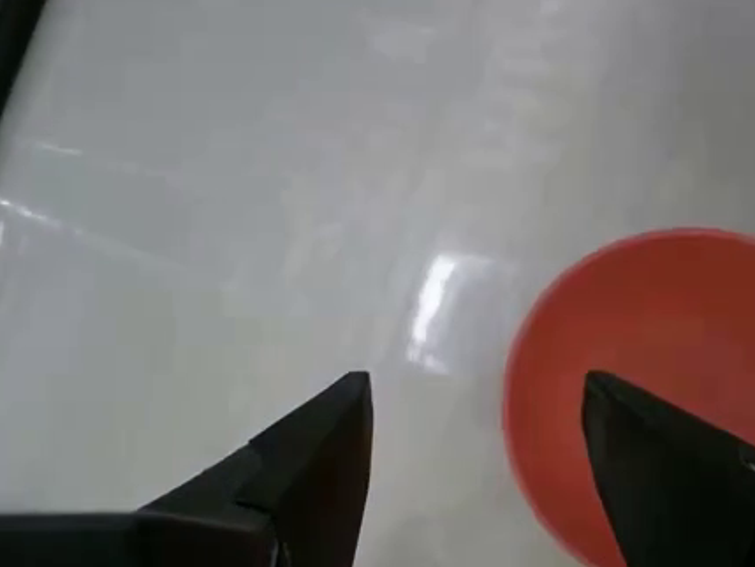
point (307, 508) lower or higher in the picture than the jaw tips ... lower
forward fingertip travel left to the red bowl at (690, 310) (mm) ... 173
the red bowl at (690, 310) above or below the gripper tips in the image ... above
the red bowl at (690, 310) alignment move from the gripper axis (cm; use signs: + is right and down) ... [12.5, 4.8]
